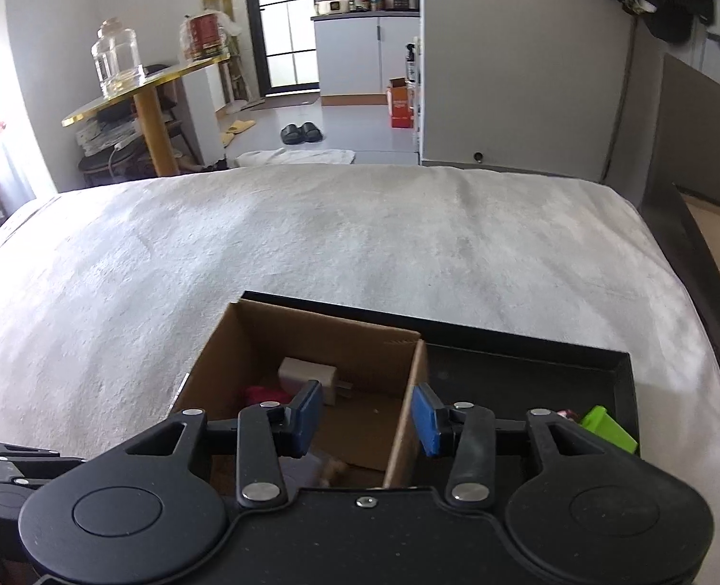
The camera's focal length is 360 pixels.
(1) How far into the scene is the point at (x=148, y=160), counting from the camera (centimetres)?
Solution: 125.2
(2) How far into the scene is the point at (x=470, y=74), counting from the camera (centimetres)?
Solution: 123.9
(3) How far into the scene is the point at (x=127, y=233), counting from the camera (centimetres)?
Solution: 58.2
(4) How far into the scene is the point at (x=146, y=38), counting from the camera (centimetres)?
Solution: 116.2
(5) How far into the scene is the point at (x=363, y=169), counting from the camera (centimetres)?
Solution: 66.0
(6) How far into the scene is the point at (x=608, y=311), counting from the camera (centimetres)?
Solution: 36.8
